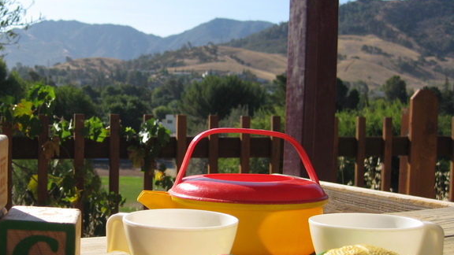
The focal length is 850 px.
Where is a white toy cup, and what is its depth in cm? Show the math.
Pixel: (378, 234)
Endpoints: (310, 227), (443, 241)
Apparent size = sqrt((443 - 310)^2 + (241 - 227)^2) = 134 px
Physical size ≈ 7.6 cm
Depth = focal length * physical size / apparent size = 850 * 7.6 / 134 = 48.2 cm
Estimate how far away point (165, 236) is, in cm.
46.4
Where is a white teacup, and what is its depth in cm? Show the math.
Pixel: (170, 242)
Endpoints: (107, 243), (233, 240)
Apparent size = sqrt((233 - 107)^2 + (243 - 240)^2) = 126 px
Physical size ≈ 7.1 cm
Depth = focal length * physical size / apparent size = 850 * 7.1 / 126 = 47.9 cm
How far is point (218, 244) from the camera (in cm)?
46.6
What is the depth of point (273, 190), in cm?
56.1
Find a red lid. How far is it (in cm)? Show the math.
Pixel: (249, 189)
Endpoints: (173, 187), (323, 190)
Apparent size = sqrt((323 - 173)^2 + (190 - 187)^2) = 150 px
Physical size ≈ 10.1 cm
Depth = focal length * physical size / apparent size = 850 * 10.1 / 150 = 57.2 cm
